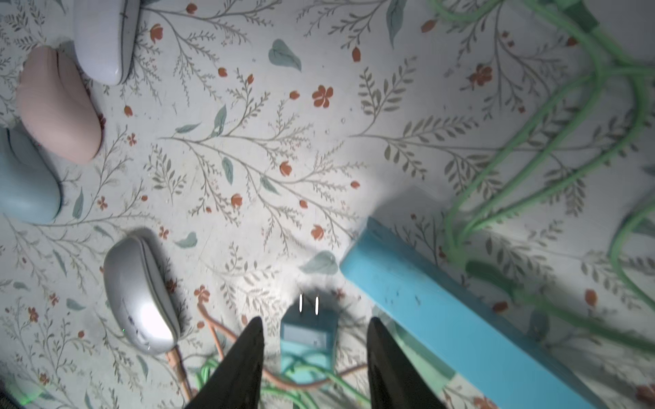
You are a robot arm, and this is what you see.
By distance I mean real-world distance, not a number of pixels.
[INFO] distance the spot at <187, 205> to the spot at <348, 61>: 183 mm
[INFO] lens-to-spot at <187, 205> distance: 216 mm
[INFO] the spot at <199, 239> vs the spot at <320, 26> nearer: The spot at <320, 26>
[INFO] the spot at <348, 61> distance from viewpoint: 172 mm
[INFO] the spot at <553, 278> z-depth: 149 mm
